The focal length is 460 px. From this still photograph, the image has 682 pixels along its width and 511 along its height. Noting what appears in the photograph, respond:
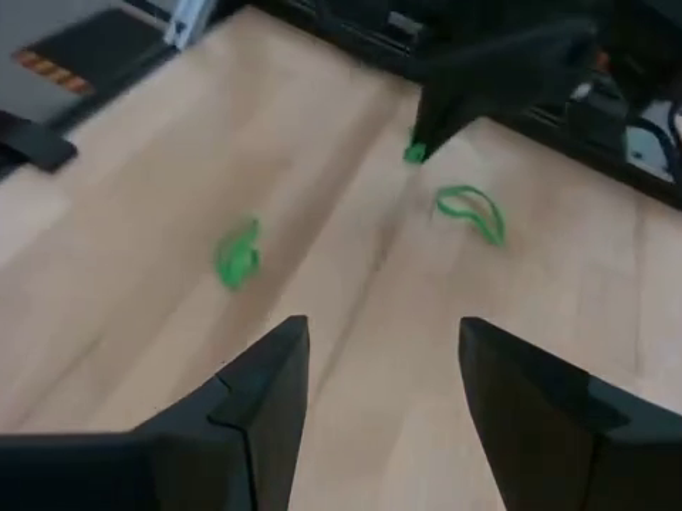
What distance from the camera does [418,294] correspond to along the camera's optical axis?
1.004ft

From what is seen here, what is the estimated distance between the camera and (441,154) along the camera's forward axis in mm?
397

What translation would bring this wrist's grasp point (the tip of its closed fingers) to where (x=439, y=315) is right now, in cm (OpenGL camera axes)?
(5.4, -2.0, -19.1)

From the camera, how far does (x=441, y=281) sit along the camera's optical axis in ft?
1.041

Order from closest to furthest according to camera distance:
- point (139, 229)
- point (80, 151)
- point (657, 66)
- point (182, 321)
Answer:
point (182, 321)
point (139, 229)
point (80, 151)
point (657, 66)

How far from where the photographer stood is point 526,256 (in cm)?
35.1

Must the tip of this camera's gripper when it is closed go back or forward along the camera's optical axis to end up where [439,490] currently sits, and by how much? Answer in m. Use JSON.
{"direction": "forward", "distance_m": 0.128}

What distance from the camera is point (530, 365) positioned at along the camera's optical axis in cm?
8.0

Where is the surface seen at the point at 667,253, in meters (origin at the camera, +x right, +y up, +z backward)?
(0.282, 0.002, -0.395)

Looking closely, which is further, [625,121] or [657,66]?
[625,121]

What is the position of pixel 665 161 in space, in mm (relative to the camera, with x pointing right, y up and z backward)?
(305, 89, -429)

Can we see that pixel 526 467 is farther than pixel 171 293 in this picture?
No

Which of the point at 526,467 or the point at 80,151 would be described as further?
the point at 80,151

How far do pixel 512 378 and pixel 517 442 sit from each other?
0.035 feet

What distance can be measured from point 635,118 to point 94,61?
1.634m

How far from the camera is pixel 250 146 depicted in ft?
1.138

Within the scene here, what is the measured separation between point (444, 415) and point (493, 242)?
0.146 m

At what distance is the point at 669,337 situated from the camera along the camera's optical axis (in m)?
0.339

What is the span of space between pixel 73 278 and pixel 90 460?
0.835ft

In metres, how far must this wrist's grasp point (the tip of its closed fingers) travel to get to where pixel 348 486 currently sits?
0.153

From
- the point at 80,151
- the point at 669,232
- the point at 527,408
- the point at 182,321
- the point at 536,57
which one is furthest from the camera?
the point at 669,232

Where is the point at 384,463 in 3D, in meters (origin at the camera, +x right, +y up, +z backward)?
(0.023, -0.108, -0.238)

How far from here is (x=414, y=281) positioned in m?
0.312

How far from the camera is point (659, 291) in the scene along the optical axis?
0.365 meters

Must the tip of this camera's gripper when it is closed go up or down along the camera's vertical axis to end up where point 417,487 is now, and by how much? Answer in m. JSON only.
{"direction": "down", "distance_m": 0.100}

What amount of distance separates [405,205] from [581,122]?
21.5cm
